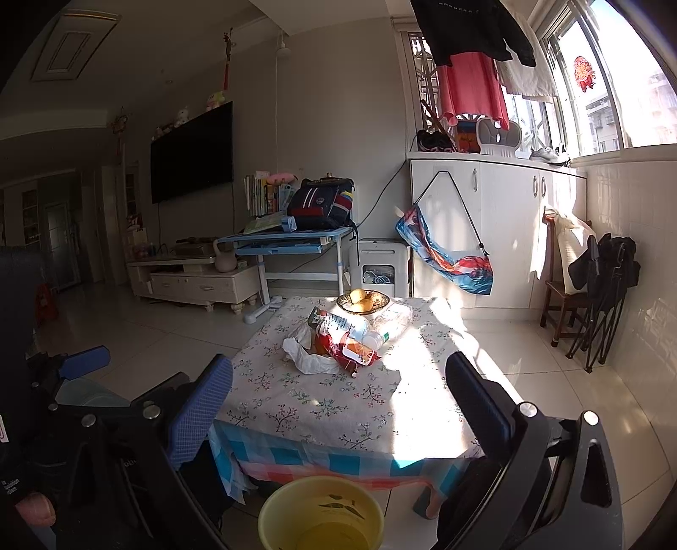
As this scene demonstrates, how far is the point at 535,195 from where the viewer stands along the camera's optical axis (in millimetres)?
1129

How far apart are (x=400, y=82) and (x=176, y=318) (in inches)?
95.31

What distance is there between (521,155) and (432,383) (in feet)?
5.749

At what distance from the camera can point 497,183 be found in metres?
1.185

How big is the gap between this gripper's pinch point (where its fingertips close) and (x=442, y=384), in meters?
0.349

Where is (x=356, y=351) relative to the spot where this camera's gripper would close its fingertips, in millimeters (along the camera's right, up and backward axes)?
(32, -87, -338)

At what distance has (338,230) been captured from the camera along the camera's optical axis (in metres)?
1.303

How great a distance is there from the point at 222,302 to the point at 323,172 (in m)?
1.184

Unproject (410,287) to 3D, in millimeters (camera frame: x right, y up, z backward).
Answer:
(437, -20, -1551)

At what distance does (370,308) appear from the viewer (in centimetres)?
70.8

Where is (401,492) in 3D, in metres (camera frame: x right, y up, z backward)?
(0.174, -0.580, -0.537)

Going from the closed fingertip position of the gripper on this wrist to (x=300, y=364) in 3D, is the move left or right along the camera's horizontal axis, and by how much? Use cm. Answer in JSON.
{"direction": "left", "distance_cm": 7.1}

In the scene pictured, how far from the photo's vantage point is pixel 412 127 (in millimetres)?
1449

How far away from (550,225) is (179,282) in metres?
2.722

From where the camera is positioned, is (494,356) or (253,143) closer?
(494,356)

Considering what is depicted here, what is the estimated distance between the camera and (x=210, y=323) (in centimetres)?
167.9

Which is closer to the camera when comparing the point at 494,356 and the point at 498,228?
the point at 494,356

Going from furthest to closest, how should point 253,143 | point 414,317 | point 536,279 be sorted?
point 253,143 → point 536,279 → point 414,317

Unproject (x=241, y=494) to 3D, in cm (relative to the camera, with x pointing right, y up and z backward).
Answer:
(-22.3, -48.2, -41.9)

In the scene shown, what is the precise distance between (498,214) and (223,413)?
1531mm

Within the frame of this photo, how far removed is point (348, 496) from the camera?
396mm

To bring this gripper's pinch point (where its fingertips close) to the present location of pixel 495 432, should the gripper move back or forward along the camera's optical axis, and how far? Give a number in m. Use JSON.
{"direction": "back", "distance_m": 0.063}

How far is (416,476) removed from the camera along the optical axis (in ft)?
1.194

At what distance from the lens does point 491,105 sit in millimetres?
1015

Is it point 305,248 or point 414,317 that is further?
point 305,248

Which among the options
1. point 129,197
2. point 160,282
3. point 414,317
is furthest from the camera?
point 129,197

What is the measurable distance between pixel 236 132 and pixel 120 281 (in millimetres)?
2995
